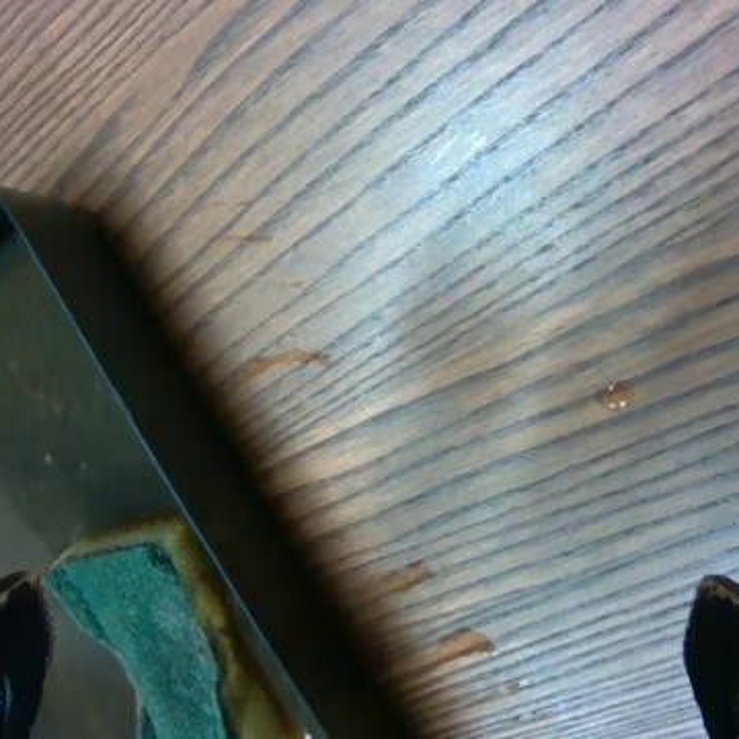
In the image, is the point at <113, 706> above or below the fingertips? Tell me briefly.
The point at <113, 706> appears below the fingertips in the image.
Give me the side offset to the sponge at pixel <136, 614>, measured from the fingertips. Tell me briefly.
Roughly 7.5 cm to the left for the sponge at pixel <136, 614>.
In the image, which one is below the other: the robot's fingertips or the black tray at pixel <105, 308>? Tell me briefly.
In the image, the robot's fingertips are below the black tray at pixel <105, 308>.
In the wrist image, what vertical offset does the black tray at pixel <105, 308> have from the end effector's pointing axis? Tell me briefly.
Jog 0.4 cm up.
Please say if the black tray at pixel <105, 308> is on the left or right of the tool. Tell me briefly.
Left!
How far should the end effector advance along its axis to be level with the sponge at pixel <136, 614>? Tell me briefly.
Close to 9.1 cm.
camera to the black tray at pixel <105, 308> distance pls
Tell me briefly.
Around 19.9 cm.
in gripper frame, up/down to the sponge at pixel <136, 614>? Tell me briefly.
9.2 cm down.
